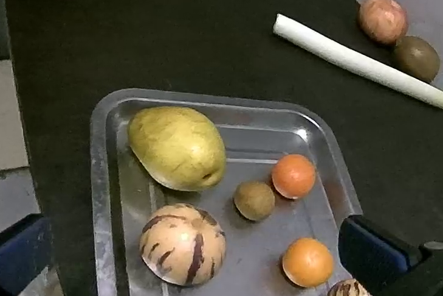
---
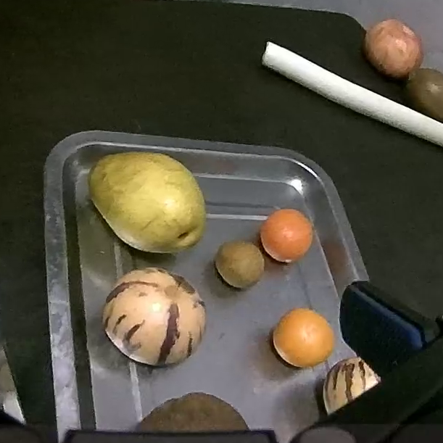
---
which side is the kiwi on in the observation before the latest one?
right
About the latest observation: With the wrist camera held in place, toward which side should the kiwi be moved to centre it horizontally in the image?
left
